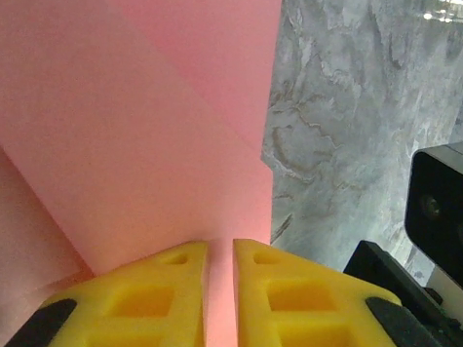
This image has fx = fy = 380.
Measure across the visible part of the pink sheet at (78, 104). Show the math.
Real size ≈ 3.1 cm
Opposite edges: (15, 164), (147, 40)
Size in pixels = √((147 - 15)² + (164 - 40)²) = 181 px
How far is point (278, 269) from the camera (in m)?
0.073
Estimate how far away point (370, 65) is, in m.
0.179
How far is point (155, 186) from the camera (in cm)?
8.1
